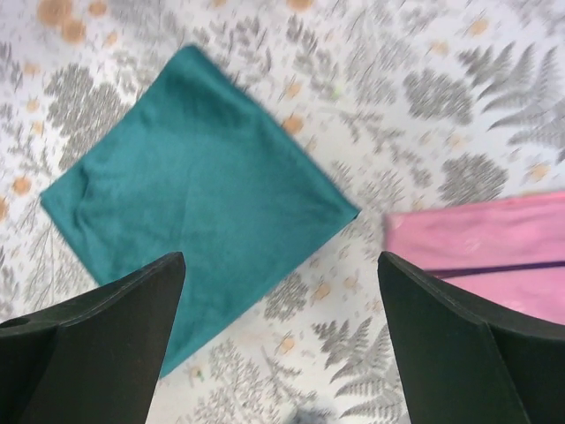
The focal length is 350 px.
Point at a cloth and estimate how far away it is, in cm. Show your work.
Pixel: (197, 176)
Opposite edges: (97, 280), (277, 124)
Size in pixels = √((277 − 97)² + (280 − 124)²) = 238 px
True size ≈ 23.9 cm
Depth = focal length × true size ÷ size in pixels = 350 × 23.9 ÷ 238 = 35.1 cm
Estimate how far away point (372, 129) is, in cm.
34.0
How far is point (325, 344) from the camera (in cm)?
31.7
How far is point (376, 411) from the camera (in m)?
0.304
